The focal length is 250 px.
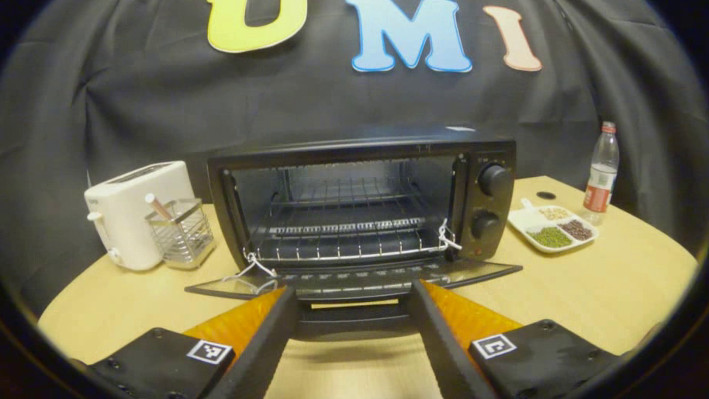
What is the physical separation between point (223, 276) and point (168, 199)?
212 mm

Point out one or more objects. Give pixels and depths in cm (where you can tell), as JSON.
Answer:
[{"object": "black electric oven", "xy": [361, 202]}, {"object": "white toaster", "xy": [136, 213], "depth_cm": 30.5}, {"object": "wire-and-glass holder", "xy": [178, 233]}, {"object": "plastic bottle", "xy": [601, 171]}, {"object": "wooden table", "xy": [608, 279]}]

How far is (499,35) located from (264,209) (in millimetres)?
921

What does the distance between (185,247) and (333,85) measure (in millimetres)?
553

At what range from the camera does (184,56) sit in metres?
0.48

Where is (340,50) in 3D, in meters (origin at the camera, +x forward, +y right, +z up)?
(0.551, -0.033, 0.448)

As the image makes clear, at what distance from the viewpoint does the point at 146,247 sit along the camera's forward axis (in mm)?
327

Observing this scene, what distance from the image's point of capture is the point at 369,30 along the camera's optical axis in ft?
1.75

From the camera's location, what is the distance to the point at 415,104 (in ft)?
2.02

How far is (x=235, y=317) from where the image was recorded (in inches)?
4.20

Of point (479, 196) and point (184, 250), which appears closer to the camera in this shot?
point (479, 196)

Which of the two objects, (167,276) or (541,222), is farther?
(541,222)

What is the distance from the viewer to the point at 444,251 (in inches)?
12.55

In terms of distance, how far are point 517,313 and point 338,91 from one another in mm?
658

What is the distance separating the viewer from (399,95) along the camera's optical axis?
606 millimetres

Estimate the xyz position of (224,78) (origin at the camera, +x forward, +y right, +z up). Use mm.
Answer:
(532, -356, 368)

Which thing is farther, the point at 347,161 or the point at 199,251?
the point at 199,251

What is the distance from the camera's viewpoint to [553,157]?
0.66 meters
